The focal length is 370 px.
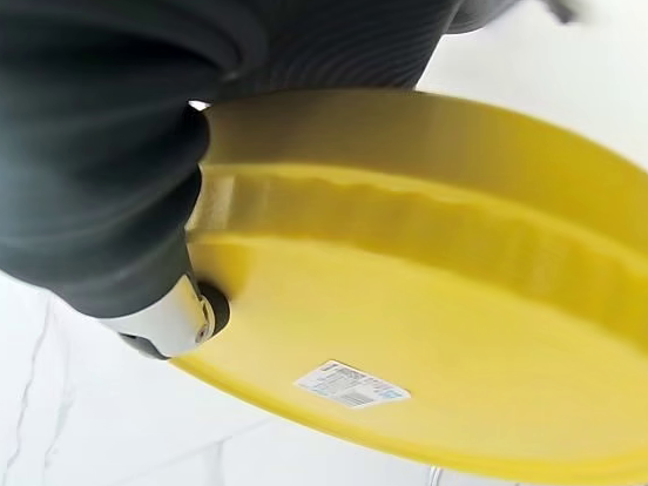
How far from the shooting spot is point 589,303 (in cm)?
7.8

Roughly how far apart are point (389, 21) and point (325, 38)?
16 mm

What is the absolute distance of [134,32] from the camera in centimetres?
4.7

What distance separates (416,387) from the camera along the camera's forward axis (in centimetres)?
14.2

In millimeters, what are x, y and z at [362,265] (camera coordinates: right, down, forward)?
(8, 5, 83)

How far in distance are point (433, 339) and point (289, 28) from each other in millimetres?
89

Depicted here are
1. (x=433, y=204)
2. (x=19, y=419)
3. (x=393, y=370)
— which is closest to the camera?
(x=433, y=204)

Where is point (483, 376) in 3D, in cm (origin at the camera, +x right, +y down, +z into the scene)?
(4.8, 4.1, 11.9)

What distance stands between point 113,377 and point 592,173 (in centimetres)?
71.6

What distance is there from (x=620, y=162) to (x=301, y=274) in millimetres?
74

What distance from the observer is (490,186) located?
0.244 feet

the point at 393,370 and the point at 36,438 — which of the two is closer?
the point at 393,370

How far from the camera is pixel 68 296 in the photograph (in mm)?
66

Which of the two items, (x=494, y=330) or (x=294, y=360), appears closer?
(x=494, y=330)

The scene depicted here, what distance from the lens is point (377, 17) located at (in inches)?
3.52

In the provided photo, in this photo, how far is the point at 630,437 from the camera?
4.93 inches

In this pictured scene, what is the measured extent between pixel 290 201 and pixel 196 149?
0.024 meters

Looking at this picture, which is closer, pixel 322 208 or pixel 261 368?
pixel 322 208

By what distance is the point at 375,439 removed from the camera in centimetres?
20.2

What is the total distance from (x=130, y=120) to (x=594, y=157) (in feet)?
0.291

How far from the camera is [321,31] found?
0.289 feet

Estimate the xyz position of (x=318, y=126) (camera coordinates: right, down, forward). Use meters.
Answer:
(-0.001, -0.026, 0.082)

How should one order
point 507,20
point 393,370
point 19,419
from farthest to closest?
1. point 19,419
2. point 507,20
3. point 393,370
